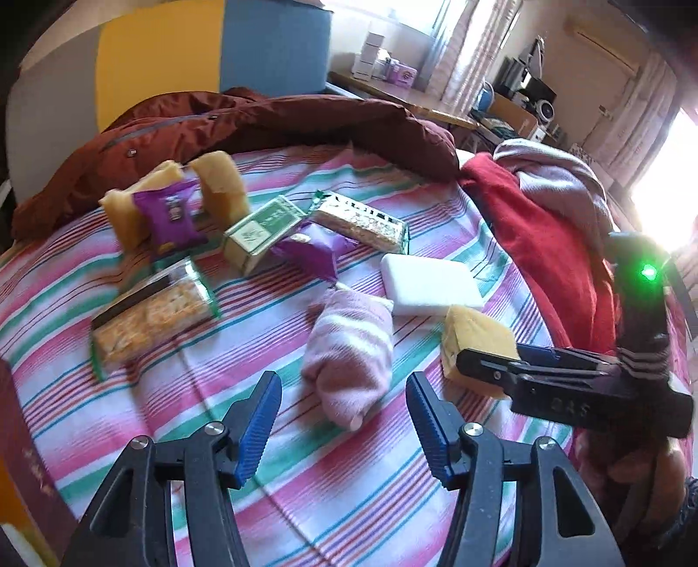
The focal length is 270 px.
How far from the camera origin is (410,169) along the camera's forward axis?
375 millimetres

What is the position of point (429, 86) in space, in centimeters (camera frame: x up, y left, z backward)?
(118.4, -47.0, -103.6)

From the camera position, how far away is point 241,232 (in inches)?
7.17

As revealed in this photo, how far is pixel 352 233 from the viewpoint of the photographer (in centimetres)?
24.9

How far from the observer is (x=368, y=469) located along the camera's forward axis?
14.2 cm

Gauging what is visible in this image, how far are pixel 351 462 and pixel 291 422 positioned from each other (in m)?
0.044

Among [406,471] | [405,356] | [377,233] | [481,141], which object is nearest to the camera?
[406,471]

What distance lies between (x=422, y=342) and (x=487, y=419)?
85 millimetres

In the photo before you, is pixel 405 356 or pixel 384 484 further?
pixel 405 356

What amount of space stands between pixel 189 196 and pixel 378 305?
0.542ft

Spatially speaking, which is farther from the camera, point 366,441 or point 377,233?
point 377,233

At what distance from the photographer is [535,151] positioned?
1.030ft

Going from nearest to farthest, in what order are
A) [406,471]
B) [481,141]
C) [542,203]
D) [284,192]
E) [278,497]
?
[278,497]
[406,471]
[284,192]
[542,203]
[481,141]

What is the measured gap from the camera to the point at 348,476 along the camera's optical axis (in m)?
0.137

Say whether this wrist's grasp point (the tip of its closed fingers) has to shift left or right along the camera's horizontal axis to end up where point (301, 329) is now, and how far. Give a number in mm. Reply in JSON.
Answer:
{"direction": "left", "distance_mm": 29}

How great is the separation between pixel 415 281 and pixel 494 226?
199 millimetres

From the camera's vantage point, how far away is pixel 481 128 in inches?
47.51

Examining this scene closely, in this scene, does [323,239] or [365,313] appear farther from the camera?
[323,239]

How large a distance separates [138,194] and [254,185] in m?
0.147

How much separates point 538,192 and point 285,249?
384 mm

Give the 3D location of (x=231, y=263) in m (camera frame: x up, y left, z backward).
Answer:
(0.033, 0.089, -0.200)

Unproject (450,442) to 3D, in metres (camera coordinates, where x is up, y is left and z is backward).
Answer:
(-0.043, -0.033, -0.070)

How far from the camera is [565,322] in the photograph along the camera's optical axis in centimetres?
24.4

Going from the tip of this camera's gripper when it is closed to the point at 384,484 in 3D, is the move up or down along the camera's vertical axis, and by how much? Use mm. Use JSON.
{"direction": "down", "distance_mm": 77}

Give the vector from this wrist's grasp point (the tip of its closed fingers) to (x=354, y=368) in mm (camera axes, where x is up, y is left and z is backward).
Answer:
(0, -7, -12)

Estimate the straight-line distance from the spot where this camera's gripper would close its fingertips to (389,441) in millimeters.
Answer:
67

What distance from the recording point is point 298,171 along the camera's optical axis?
303 mm
